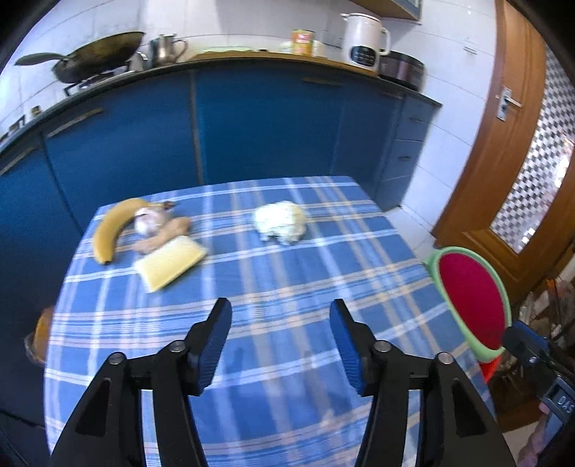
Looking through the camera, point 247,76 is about 41.3 centimetres away.
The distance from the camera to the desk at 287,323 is 22.1 centimetres.
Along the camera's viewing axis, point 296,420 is 15.0 centimetres out.
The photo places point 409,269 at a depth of 28.5 centimetres.
